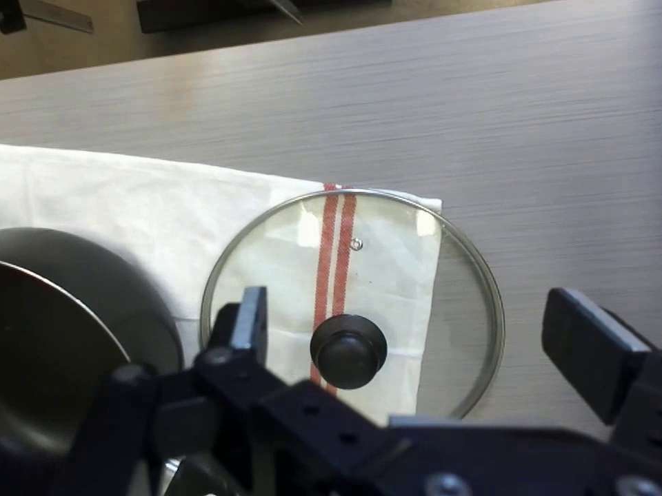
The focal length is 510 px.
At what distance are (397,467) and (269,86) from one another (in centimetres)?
34.0

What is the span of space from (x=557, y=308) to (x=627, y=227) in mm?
277

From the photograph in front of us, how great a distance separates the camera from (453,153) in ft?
1.242

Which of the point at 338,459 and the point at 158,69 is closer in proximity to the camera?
the point at 338,459

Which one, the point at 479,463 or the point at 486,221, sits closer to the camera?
the point at 479,463

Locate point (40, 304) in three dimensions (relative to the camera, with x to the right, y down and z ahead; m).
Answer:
(-0.260, 0.050, 0.442)

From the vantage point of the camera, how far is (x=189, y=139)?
15.34 inches

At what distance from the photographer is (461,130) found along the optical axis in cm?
37.4

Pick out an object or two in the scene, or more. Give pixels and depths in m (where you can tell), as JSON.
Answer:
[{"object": "black pot", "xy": [4, 352], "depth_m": 0.457}, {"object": "red-striped white towel", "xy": [156, 221], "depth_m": 0.410}, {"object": "grey counter", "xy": [542, 173], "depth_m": 0.379}, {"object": "glass lid", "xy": [380, 297]}]

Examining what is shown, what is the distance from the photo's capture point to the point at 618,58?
0.354m

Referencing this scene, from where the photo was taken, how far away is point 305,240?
406 mm

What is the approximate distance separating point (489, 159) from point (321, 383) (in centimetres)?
23.1

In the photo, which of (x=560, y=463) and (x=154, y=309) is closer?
(x=560, y=463)

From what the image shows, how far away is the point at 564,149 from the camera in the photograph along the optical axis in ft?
1.223

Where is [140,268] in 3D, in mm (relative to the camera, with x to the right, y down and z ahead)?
(-162, 17, 423)

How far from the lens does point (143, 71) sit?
0.378 meters

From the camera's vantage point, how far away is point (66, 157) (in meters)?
0.400
